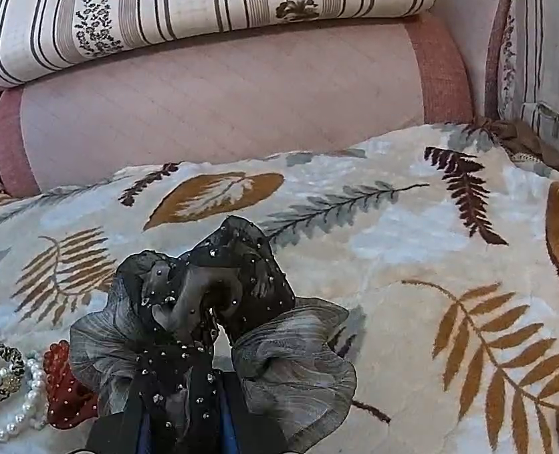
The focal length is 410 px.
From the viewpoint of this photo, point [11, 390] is 221 millimetres away.
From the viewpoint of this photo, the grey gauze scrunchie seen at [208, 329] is 122 millimetres away.
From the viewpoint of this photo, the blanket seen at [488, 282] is 288 millimetres away.
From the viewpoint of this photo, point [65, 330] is 279 millimetres away.
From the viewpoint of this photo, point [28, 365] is 239 millimetres away.
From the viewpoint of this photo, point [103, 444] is 76 millimetres away.
